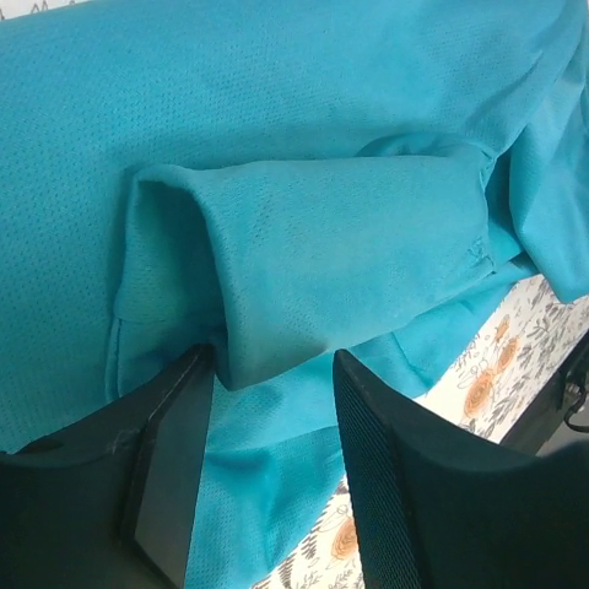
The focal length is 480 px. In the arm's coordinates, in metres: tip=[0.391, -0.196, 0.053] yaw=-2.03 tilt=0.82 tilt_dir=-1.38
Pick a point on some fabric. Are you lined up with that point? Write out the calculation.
Fabric: pixel (281, 183)
Going straight down, the gripper lands at: (269, 357)
Offset right in the image ~ 0.003 m
Offset up in the image ~ 0.053 m
Image right, in the arm's axes = (cos(yaw), sin(yaw)) = (cos(-2.03), sin(-2.03)) = (-0.443, -0.896)
Image up, in the arm's axes = (-sin(yaw), cos(yaw)) = (0.896, -0.443)
Move = offset right * image right + offset up * image up = 0.003 * (-0.443, -0.896) + 0.053 * (0.896, -0.443) = (0.046, -0.026) m
New position = tip + move = (0.391, -0.196) + (0.046, -0.026) = (0.437, -0.222) m
Distance to move = sqrt(0.046**2 + (-0.026)**2) = 0.053 m
Lined up (within 0.02 m)? 0.053 >= 0.02, so no
